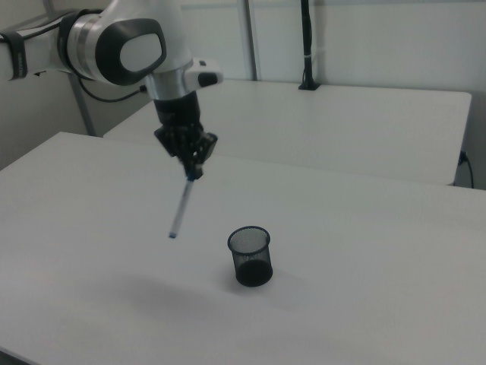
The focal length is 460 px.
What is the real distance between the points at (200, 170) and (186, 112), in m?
0.133
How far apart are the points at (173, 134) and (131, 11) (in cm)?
23.7
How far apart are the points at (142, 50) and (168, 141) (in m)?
0.240
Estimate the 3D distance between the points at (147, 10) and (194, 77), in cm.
13.0
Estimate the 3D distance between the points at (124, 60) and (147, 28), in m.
0.060
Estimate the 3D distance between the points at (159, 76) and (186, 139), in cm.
13.1
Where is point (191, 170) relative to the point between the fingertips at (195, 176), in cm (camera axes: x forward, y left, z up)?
-0.1, 0.7, 1.0
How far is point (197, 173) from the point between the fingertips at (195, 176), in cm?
2.0
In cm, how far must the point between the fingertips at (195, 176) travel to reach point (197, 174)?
2.0
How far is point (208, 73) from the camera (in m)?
0.757
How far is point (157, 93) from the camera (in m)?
0.752
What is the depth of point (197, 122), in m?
0.805
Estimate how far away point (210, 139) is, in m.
0.811
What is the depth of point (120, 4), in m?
0.657
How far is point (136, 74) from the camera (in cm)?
66.6
